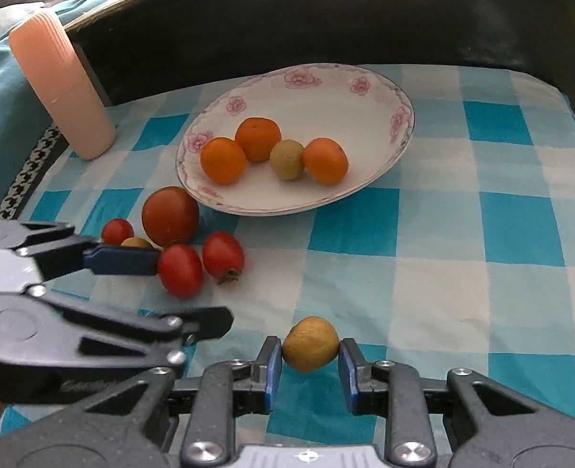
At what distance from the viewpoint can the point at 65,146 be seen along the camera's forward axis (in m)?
0.405

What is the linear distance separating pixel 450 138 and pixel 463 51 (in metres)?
0.117

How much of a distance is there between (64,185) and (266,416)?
0.342m

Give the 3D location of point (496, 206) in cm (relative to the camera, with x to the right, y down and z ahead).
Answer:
(13.9, -2.1, 20.9)

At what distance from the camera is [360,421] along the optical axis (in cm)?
15.6

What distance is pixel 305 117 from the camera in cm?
29.5

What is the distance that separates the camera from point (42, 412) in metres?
0.195

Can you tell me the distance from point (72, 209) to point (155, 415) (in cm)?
32.4

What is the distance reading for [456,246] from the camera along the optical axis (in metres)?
0.200

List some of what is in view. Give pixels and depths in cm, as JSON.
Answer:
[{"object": "pink ribbed cup", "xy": [61, 86], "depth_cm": 28.9}, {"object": "dark curved wall", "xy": [306, 14], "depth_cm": 29.7}, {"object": "flowered plate", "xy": [372, 90], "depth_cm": 27.5}, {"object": "small yellow-brown fruit", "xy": [311, 344], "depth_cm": 13.4}]

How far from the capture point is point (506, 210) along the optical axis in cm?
20.4

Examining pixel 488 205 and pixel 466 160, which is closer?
pixel 488 205

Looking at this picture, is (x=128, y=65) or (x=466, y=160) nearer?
(x=466, y=160)

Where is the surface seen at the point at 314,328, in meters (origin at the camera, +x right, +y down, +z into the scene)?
(0.011, 0.037, 0.137)

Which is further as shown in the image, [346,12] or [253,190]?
[346,12]

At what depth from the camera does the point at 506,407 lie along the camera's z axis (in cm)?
6.5

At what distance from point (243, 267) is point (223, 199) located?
0.169 feet

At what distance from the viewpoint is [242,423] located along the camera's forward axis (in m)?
0.169
